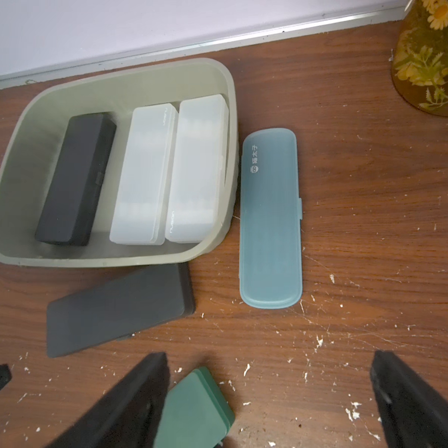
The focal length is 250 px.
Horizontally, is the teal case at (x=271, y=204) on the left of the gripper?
No
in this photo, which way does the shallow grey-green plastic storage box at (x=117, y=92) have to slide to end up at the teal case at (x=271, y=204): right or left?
Right
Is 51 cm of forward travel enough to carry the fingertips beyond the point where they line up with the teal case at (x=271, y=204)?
Yes
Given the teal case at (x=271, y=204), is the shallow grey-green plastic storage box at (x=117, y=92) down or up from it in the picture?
Up
